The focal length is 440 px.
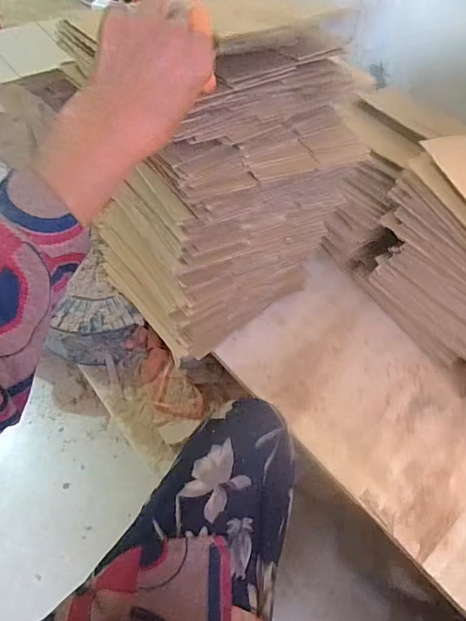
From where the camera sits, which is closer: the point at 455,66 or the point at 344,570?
the point at 344,570

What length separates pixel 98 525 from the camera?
830mm

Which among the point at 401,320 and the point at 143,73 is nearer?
the point at 143,73

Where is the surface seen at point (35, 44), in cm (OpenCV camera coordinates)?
(-28.9, -38.9, 65.5)

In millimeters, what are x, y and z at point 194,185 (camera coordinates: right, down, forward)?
(-36, -116, 415)

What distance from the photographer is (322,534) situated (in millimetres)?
824

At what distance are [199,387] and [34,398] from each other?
442 millimetres

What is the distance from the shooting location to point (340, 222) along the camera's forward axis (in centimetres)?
69.1

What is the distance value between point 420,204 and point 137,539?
512 mm

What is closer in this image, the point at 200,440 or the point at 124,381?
the point at 200,440

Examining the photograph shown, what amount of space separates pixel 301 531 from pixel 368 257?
51.9 cm

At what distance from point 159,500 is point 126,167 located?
356 millimetres

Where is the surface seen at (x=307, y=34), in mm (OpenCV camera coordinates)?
(67, -250, 405)

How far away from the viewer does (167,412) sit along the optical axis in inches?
27.53

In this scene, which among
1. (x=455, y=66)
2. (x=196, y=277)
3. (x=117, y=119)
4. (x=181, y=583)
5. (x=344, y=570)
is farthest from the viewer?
(x=455, y=66)

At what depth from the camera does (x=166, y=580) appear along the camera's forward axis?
42.2 cm

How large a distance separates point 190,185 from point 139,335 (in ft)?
1.320

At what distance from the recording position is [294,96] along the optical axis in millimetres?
442

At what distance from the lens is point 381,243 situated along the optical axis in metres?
0.674

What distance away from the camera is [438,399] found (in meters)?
0.640

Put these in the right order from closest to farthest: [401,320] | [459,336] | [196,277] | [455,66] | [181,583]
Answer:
[181,583], [196,277], [459,336], [401,320], [455,66]

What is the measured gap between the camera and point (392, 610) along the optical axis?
73.2 cm

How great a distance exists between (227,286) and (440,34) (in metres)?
0.723
